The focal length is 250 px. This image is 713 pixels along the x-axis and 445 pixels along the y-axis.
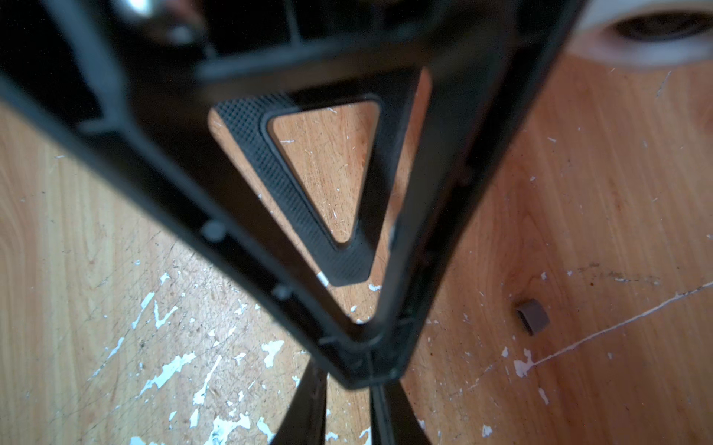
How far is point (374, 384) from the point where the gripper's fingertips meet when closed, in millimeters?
29

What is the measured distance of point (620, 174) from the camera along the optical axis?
0.605 feet

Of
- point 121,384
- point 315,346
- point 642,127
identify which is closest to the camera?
point 315,346

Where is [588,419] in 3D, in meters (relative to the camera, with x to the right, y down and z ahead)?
(0.156, 0.123, 0.162)

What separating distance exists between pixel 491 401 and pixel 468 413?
17 mm

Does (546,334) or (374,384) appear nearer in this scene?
(374,384)

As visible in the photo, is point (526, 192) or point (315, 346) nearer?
point (315, 346)

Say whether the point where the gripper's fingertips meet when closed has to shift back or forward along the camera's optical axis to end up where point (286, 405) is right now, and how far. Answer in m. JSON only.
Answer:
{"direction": "forward", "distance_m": 0.062}

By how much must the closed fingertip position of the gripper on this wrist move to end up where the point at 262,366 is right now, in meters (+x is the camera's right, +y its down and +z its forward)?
(-0.056, 0.039, 0.065)

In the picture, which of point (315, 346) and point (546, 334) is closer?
point (315, 346)

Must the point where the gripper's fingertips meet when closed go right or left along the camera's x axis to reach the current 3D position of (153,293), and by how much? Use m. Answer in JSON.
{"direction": "left", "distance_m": 0.129}

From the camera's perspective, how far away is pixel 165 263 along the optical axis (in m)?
0.167

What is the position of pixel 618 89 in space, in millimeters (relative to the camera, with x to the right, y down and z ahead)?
(209, -92, 193)

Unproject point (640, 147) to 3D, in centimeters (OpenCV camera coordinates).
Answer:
(21.9, -4.9, 18.8)

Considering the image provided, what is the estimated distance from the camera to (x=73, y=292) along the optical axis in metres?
0.163

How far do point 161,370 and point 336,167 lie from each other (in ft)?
0.548

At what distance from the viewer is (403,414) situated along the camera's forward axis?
0.210 feet

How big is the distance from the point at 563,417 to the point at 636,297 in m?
0.093

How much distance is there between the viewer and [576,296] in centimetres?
17.2

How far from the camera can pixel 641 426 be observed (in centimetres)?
16.3

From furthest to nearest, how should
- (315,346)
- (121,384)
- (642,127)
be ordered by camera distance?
(642,127), (121,384), (315,346)

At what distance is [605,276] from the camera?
174 mm

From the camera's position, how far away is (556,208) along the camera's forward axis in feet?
0.589

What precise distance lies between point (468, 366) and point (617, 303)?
11.3cm

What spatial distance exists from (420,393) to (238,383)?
0.382ft

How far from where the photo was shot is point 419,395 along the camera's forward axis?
16.1 cm

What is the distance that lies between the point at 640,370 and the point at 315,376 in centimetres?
22.9
